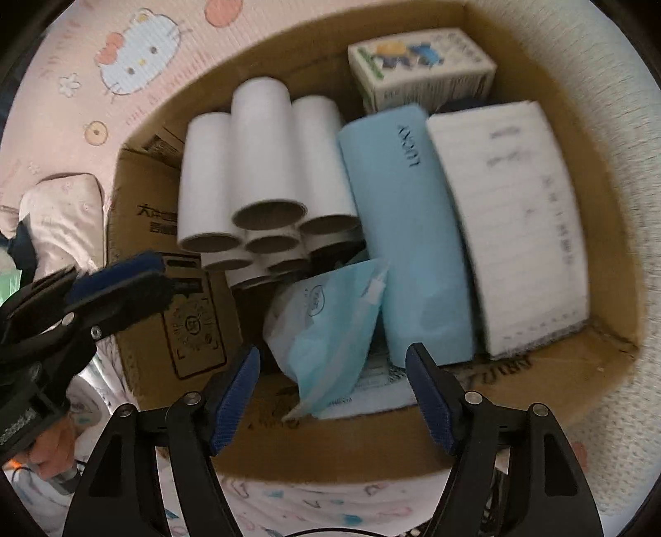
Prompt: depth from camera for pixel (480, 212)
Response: Measured from the camera, pixel (480, 212) is 0.103 meters away.

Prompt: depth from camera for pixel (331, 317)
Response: Measured from the camera, pixel (331, 317) is 0.151 meters away.

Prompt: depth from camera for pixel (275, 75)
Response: Measured from the camera, pixel (275, 75) is 0.125 meters away.

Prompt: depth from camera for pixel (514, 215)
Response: Measured from the camera, pixel (514, 215) is 0.098 meters away.

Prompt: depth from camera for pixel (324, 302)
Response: Measured from the camera, pixel (324, 302) is 0.157 meters away.

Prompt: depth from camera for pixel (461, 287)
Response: Measured from the camera, pixel (461, 287) is 0.119 meters away.

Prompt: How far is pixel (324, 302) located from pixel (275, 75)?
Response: The Euclidean distance from pixel (324, 302) to pixel (275, 75) measures 0.153 meters.

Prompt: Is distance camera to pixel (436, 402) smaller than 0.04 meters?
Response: No

